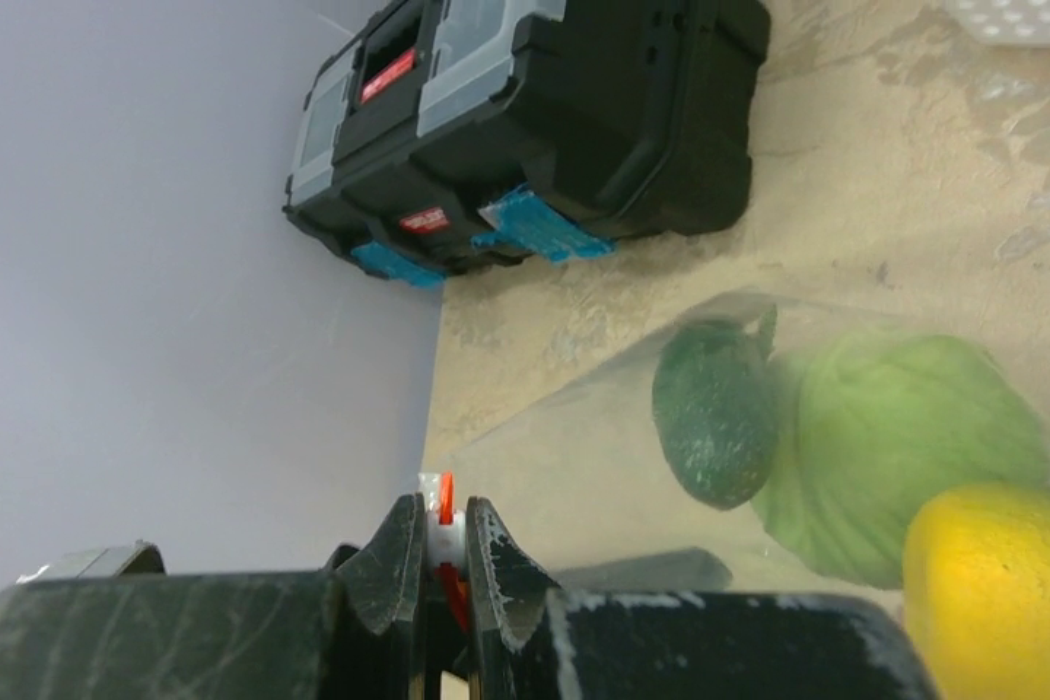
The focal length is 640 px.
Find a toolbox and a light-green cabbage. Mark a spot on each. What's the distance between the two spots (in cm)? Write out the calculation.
Toolbox: at (525, 124), depth ≈ 35.3 cm
Light-green cabbage: at (907, 422), depth ≈ 33.6 cm
Gap across the image ≈ 26.1 cm
Depth gap = 35.3 - 33.6 = 1.7 cm
Straight-line distance = sqrt(gap across the image^2 + depth gap^2) = sqrt(26.1^2 + 1.7^2) = 26.2 cm
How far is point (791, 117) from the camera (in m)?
0.431
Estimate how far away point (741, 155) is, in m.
0.435
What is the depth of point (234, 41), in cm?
67.2
